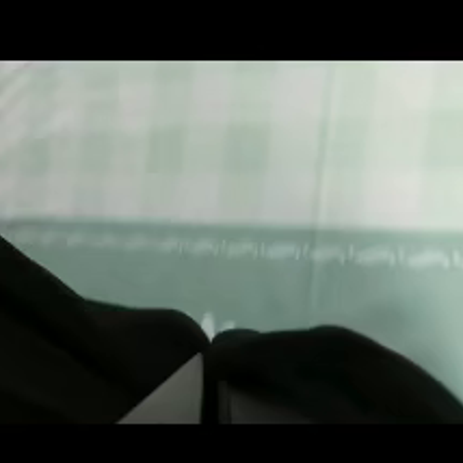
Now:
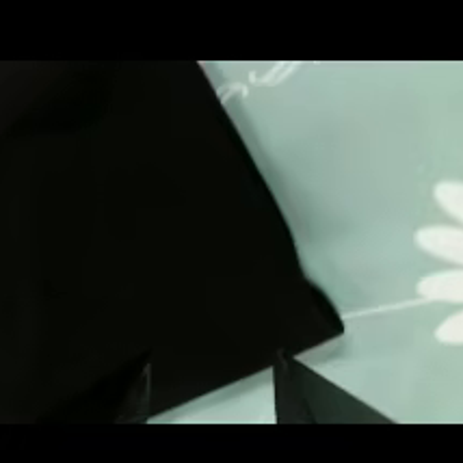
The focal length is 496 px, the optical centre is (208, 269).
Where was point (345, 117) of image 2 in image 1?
out of view
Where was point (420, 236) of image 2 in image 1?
out of view
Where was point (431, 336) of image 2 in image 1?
out of view
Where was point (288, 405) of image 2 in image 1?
on the gripper
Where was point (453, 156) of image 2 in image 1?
out of view
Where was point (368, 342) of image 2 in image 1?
out of view
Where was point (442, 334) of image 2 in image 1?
out of view
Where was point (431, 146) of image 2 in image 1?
out of view
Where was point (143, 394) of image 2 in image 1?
on the gripper
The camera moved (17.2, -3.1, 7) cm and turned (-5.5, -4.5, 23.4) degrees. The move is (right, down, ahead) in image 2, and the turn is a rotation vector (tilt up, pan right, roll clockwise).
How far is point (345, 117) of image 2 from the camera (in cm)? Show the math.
Match in image 1: out of view, so can't triangulate
Estimated depth ≈ 21.4 cm
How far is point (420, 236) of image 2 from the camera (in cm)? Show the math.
Match in image 1: out of view, so can't triangulate
Estimated depth ≈ 20.9 cm
